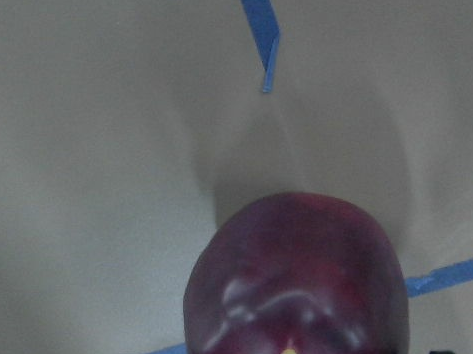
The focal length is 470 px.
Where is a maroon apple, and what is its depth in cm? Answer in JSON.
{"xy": [297, 322], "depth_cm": 12.3}
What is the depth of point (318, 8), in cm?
16.7
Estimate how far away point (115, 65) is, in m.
0.178
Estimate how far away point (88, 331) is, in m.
0.218
